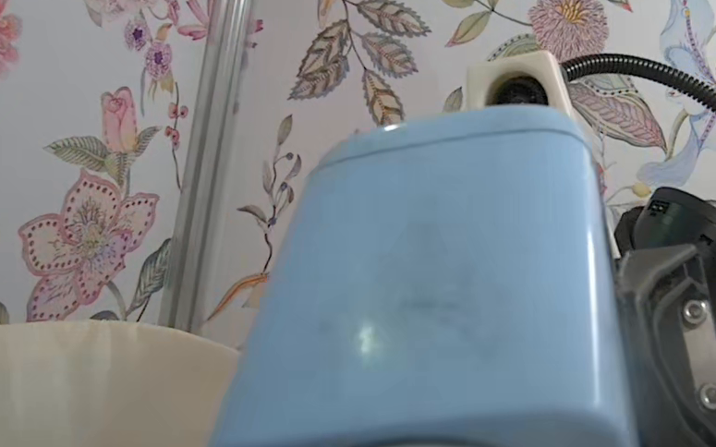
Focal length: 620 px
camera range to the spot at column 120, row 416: 0.48 metres.
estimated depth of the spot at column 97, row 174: 0.79 metres.
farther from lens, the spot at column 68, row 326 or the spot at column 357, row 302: The spot at column 68, row 326.
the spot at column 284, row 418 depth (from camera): 0.09 metres.
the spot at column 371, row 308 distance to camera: 0.09 metres.
